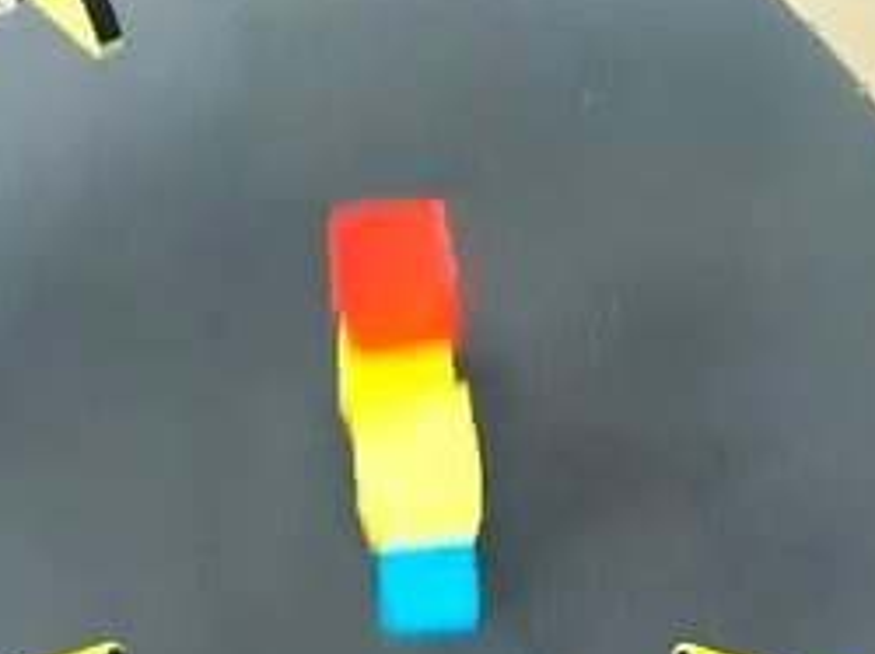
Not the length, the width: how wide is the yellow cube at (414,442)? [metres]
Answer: I'd estimate 0.032 metres.
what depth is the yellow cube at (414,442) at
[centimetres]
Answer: I'd estimate 19.1 centimetres.
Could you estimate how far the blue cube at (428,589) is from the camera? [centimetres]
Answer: Roughly 23.0 centimetres from the viewpoint.
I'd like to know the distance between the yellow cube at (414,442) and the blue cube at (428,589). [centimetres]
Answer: Roughly 6.3 centimetres.
